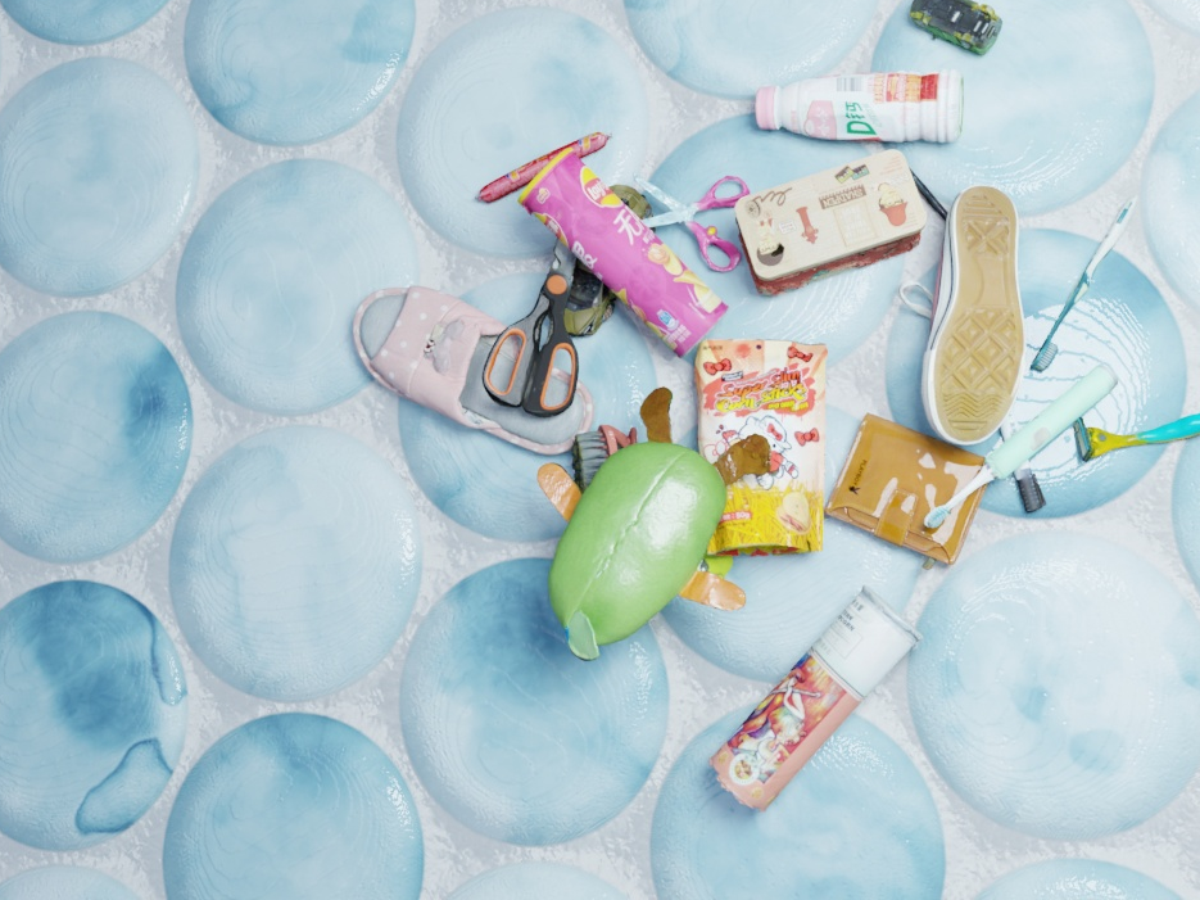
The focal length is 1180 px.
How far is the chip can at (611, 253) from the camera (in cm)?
110.7
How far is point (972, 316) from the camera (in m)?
1.033
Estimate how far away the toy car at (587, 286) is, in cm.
116.4
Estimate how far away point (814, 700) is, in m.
1.025
